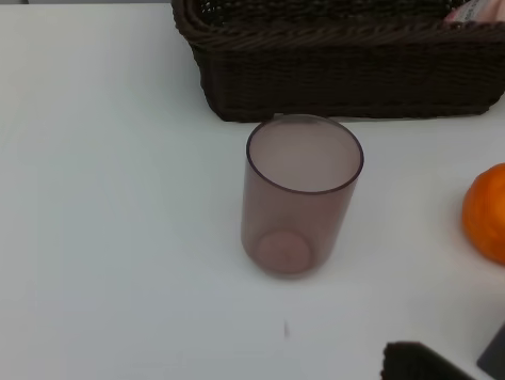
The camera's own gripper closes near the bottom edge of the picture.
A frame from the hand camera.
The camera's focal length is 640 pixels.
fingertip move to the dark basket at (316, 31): right by 10.2cm, up by 1.1cm and forward by 36.6cm
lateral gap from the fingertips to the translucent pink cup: right by 8.4cm
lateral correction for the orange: right
